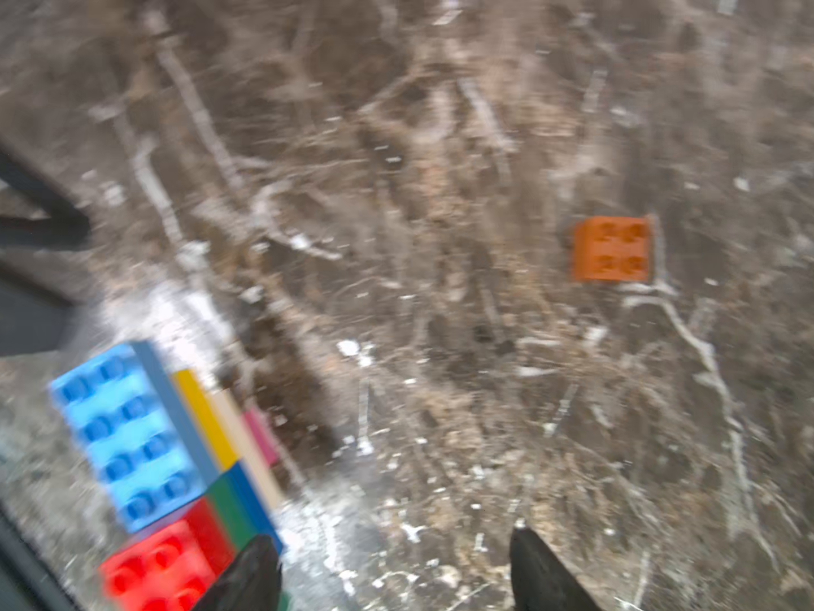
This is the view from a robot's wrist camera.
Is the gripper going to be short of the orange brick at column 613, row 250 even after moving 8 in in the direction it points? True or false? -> false
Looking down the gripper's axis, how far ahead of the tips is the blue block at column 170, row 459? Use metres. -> 0.050 m
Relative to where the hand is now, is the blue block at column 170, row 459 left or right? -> left
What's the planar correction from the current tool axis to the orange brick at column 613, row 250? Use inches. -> right 4.7 in; up 1.4 in
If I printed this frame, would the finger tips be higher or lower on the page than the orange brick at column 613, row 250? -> lower
